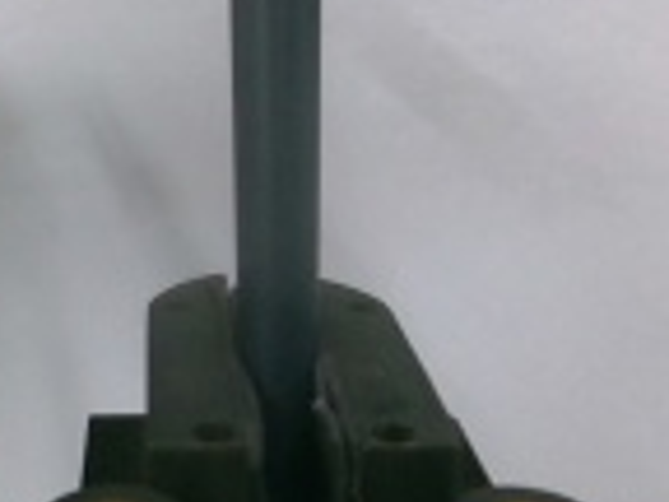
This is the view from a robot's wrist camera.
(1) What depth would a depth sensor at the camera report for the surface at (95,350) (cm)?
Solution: It's about 25.8cm away.
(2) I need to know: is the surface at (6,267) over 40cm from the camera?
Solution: No
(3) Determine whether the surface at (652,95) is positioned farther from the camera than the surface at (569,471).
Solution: Yes
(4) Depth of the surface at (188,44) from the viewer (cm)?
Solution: It's roughly 38.3cm from the lens.
